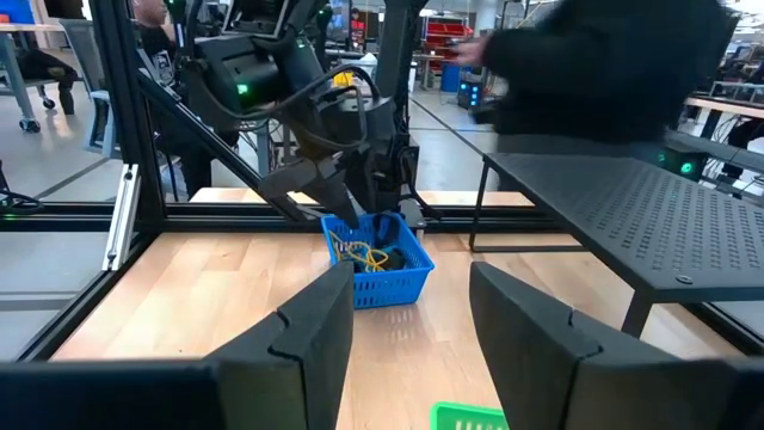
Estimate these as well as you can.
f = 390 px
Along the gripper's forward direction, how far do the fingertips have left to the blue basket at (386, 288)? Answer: 288 millimetres.
